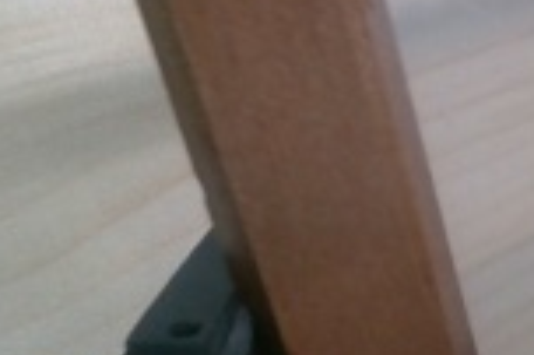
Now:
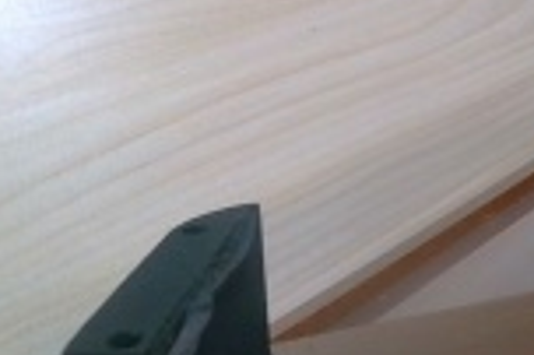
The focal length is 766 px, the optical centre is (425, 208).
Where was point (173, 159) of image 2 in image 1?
hidden
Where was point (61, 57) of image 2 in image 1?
out of view
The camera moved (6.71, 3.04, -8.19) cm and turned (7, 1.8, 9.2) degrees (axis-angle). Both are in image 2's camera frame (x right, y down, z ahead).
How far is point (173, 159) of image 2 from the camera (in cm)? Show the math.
Same point in image 1: hidden, so can't triangulate
Depth: about 26.6 cm
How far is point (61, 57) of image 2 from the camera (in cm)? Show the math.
Same point in image 1: out of view, so can't triangulate
Depth: about 27.9 cm
